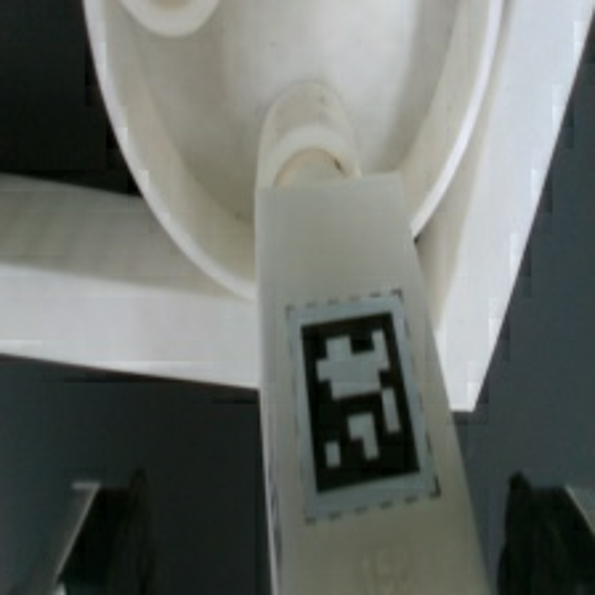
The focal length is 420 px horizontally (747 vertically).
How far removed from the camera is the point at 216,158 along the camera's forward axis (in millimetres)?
136

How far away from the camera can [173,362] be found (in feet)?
0.448

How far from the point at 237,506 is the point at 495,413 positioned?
12.2 cm

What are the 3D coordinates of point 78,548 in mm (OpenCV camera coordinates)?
(-36, 23, 69)

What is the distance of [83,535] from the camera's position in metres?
0.070

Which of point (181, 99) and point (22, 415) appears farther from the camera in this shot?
point (22, 415)

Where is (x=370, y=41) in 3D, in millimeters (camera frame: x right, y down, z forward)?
(21, -43, 127)

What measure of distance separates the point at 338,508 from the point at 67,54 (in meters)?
0.116

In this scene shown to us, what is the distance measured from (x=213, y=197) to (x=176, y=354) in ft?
0.102

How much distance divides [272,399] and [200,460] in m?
0.120

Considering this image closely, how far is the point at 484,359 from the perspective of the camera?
0.140 meters

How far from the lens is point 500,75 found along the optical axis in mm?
110

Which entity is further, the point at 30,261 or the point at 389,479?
the point at 30,261

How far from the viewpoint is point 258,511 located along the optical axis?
204 millimetres

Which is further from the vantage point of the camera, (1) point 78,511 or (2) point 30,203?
(2) point 30,203

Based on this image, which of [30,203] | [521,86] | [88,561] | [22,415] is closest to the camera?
[88,561]

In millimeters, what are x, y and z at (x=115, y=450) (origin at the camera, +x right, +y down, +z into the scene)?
(-83, 39, 187)

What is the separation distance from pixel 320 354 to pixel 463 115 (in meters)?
0.060

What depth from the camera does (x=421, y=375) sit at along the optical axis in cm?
8.7

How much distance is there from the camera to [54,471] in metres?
0.190

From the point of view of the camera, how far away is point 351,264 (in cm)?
9.5

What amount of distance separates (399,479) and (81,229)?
0.365 ft

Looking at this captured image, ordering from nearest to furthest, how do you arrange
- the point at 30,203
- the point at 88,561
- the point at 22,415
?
the point at 88,561
the point at 30,203
the point at 22,415
